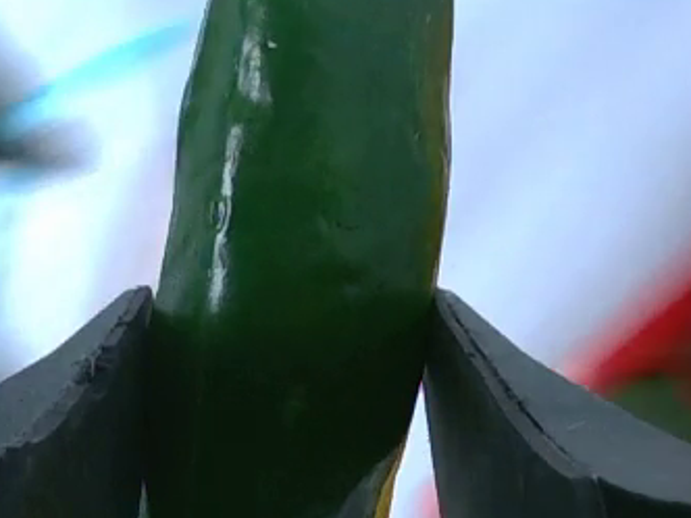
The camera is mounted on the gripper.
From where this photo was taken, how far away is the surface at (340, 304), in centimeters? No need to be exact.
Answer: ~11 cm
From where this photo was taken, how far away is the surface at (290, 125), in centimeters? No need to be exact.
Answer: ~11 cm
From where this photo was taken, how far away is the surface at (90, 102), in centimeters? No need to be exact.
Answer: ~60 cm
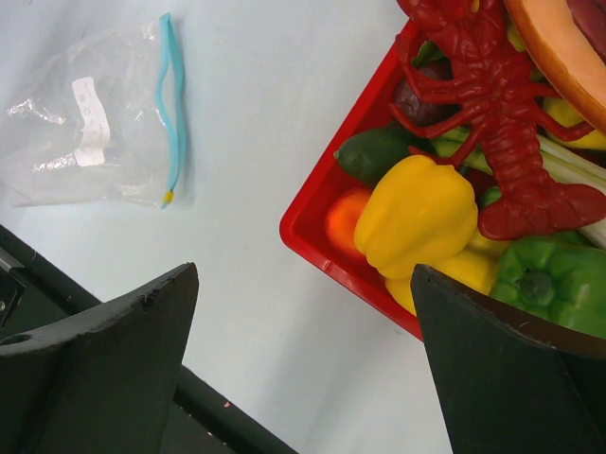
From where this photo was taken, how far away is the surface at (79, 259), in centimeters? No need to be exact.
Answer: ~51 cm
From where this photo was taken, how far away is the surface at (572, 102), in centimeters? No need to be exact.
Answer: ~25 cm
From where this photo was taken, how far away is the surface at (68, 290), in centimeters? No need to be exact.
Answer: ~51 cm
